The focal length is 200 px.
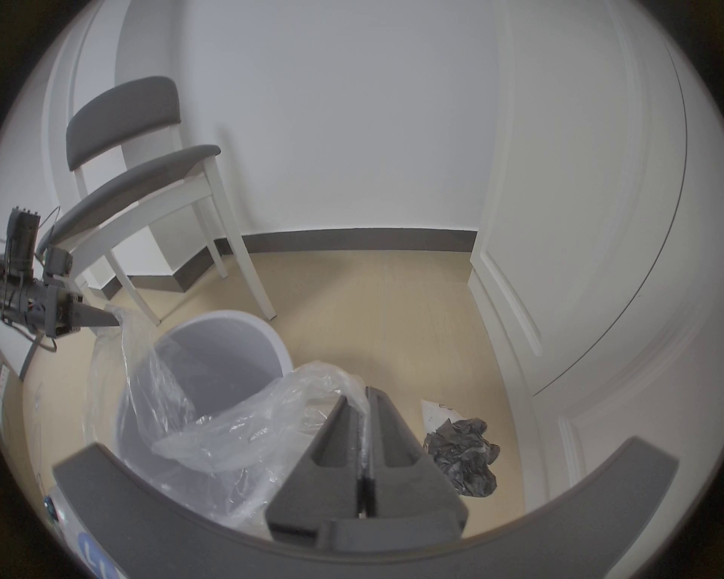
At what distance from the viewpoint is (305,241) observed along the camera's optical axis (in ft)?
2.50

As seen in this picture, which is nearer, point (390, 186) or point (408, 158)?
point (408, 158)

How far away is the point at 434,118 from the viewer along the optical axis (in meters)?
0.44

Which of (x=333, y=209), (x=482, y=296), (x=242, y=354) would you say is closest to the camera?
(x=242, y=354)

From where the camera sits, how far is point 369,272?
2.142ft

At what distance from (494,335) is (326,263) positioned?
57.9 cm

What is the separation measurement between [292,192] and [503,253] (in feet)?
2.22

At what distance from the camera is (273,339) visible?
169 millimetres

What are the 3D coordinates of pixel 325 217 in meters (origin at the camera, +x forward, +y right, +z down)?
(0.696, -0.134, -0.269)

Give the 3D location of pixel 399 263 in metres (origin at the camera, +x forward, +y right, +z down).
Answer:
(0.679, 0.135, -0.092)

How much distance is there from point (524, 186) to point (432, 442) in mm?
422

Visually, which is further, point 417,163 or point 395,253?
point 395,253

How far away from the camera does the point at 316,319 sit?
0.51 meters

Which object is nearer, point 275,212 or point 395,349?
point 395,349

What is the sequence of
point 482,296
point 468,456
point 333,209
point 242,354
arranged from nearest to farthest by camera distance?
point 468,456, point 242,354, point 482,296, point 333,209

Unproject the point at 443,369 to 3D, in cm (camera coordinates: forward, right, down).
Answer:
(37.5, 17.3, 16.7)

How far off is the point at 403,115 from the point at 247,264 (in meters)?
0.60

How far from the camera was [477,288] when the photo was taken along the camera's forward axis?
1.623ft

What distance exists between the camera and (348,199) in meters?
0.64

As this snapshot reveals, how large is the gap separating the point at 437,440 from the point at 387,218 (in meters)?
0.65

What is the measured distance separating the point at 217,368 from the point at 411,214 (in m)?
0.69

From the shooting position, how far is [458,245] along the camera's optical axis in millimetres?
701

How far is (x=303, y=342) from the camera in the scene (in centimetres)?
45.0
